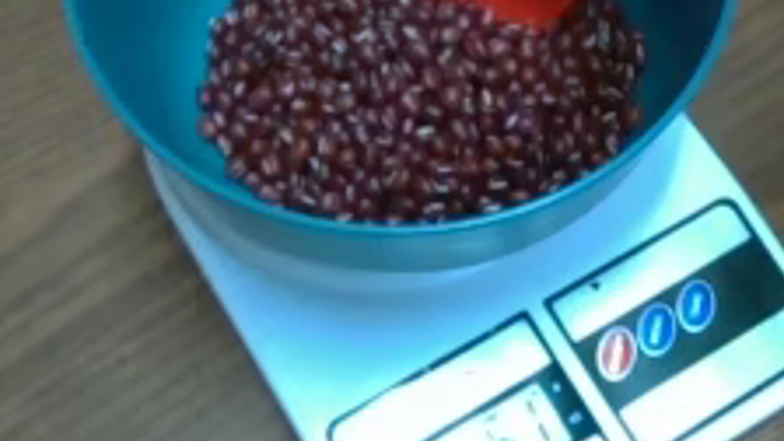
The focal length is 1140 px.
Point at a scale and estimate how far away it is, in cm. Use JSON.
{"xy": [505, 390], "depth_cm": 32.7}
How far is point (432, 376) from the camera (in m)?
0.326
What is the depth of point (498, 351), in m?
0.330
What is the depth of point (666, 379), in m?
0.334
